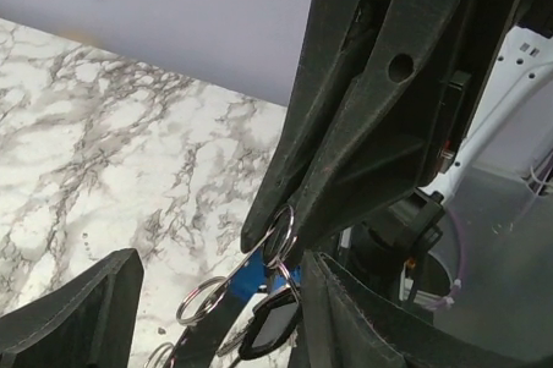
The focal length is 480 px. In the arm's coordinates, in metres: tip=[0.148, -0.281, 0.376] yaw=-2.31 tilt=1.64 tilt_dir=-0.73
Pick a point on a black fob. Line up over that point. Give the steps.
Black fob: at (270, 322)
Spot straight below the gripper: (212, 300)
Error right in the picture ≈ 0.023 m
Error up in the picture ≈ 0.000 m
Picture right, in the arm's axes = (cos(yaw), sin(yaw)) = (cos(-2.31), sin(-2.31)) = (-0.674, -0.739)
Picture up, in the arm's axes = (-sin(yaw), cos(yaw)) = (0.739, -0.674)
Move = error right × picture right + error up × picture up = 0.023 × (-0.674, -0.739) + 0.000 × (0.739, -0.674) = (-0.016, -0.017) m
Target = tip + move = (0.148, -0.281) + (-0.016, -0.017) = (0.132, -0.298) m
Length of the move = √((-0.016)² + (-0.017)²) = 0.023 m
Lined up before moving (within 0.02 m)? 0.023 ≥ 0.02, so no
